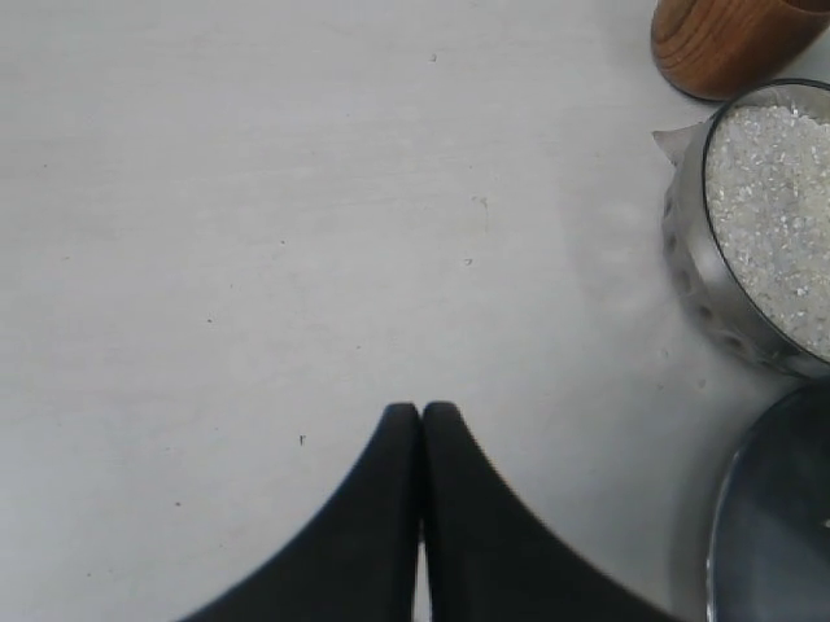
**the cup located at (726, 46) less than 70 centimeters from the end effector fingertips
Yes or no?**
yes

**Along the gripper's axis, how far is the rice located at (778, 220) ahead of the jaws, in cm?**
about 17.9 centimeters

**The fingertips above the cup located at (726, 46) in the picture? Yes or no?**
no

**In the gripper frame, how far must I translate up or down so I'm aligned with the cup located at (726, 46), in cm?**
6.9 centimeters up

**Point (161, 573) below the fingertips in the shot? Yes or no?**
yes

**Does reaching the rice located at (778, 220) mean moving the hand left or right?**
right

